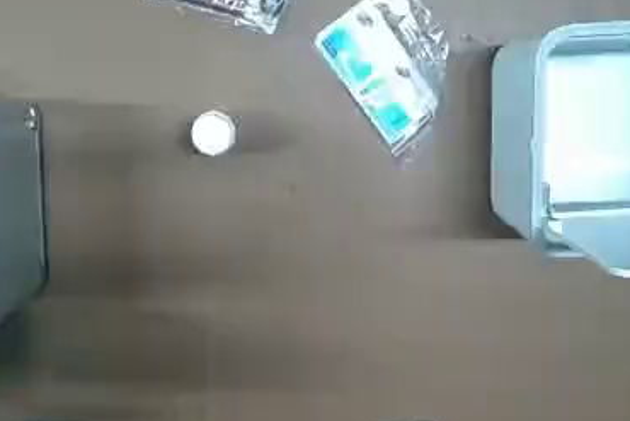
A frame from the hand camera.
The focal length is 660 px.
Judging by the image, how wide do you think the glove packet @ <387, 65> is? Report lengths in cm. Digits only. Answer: 8.8
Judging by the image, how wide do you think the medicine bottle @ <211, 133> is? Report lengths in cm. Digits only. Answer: 3.2
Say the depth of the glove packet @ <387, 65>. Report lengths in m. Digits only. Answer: 0.520
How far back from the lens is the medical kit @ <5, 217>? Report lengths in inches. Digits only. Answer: 19.1
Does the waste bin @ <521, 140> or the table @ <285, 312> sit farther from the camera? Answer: table
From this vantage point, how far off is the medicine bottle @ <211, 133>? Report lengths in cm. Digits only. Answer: 47.4
